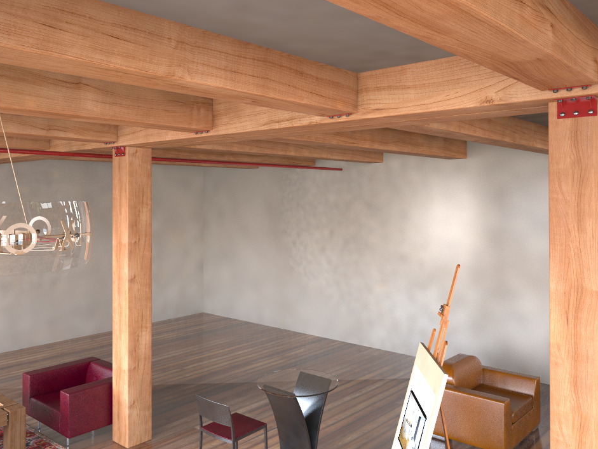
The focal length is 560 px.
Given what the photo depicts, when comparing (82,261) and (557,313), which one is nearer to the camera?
(82,261)

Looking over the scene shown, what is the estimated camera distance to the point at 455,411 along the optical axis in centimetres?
591

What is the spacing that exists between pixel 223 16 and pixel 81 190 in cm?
860

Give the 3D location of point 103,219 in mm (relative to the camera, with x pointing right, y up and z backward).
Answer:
(-3703, 105, -10655)

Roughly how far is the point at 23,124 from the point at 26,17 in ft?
10.5

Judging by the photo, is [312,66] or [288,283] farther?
[288,283]

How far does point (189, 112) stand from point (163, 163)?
527cm

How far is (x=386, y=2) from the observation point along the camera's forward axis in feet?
5.12

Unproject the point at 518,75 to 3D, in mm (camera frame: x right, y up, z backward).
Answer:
(1005, 681, -2539)

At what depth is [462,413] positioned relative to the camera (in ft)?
19.2

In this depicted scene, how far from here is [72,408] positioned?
5.76 m

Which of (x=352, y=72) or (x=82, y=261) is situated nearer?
(x=82, y=261)

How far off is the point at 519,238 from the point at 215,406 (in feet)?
17.3

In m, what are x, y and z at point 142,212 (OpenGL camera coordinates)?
(-1.64, 0.13, -5.88)

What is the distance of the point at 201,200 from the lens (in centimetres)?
1242

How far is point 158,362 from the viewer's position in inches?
349

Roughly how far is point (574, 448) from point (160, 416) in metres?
4.91

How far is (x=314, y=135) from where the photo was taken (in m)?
5.67

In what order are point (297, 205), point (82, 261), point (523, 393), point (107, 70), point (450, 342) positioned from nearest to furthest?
point (82, 261) → point (107, 70) → point (523, 393) → point (450, 342) → point (297, 205)

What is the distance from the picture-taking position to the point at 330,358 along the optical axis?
29.7ft

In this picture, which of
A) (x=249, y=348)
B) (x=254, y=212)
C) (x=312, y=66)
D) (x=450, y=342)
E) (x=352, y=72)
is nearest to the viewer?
(x=312, y=66)

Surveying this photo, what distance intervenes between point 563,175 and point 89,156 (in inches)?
199

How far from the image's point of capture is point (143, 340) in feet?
19.6
